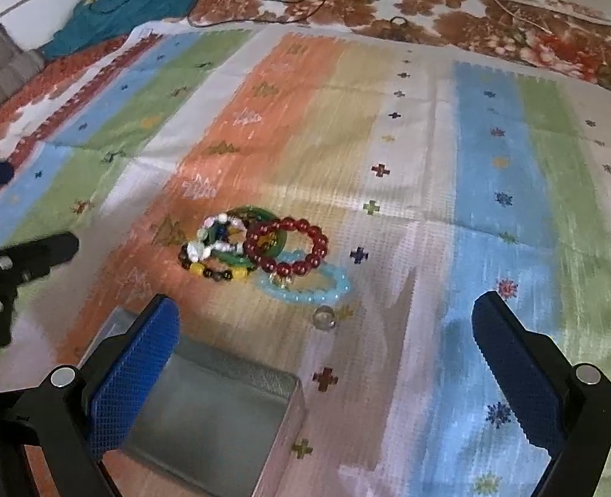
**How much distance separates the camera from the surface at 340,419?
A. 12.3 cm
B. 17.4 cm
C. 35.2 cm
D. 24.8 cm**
D.

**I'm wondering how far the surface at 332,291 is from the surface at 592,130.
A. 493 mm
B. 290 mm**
A.

